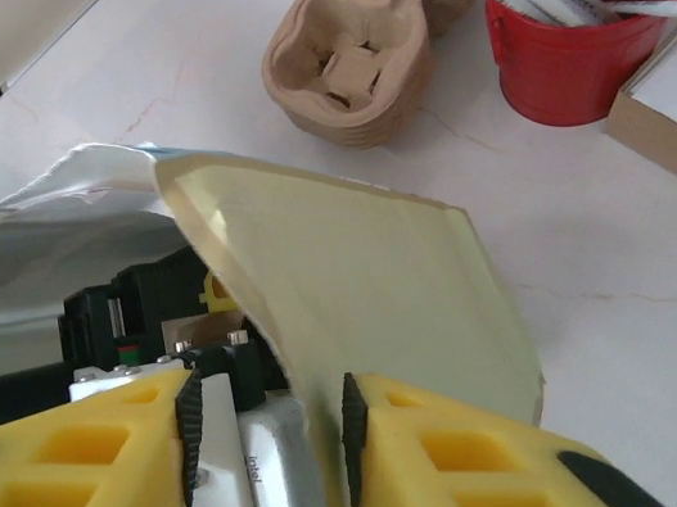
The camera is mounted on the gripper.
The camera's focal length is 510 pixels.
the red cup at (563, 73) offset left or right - right 6.9 inches
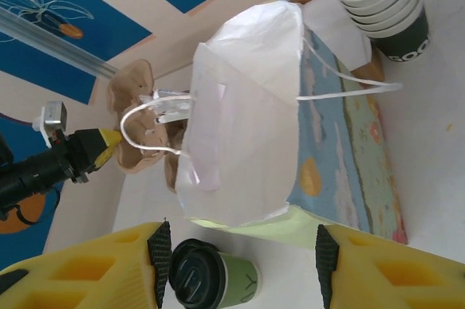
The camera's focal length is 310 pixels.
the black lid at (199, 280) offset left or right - left 2.3 inches
